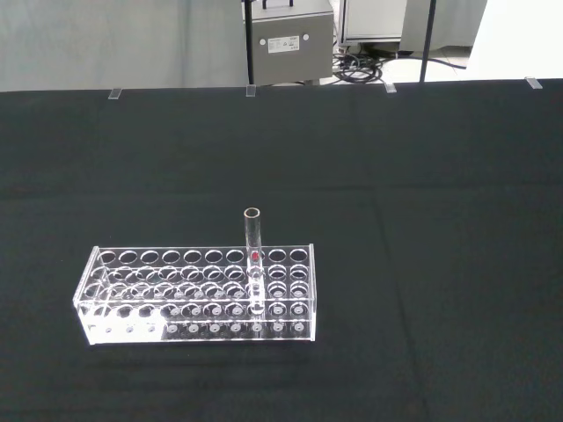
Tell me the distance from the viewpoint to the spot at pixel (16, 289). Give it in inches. 26.1 inches
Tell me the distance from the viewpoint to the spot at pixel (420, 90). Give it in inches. 41.4 inches
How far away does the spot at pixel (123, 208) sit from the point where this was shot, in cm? 78.0 centimeters
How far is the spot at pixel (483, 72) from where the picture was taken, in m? 1.774 meters
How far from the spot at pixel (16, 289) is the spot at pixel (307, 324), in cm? 36.0 centimeters
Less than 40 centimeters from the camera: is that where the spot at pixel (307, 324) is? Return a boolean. false
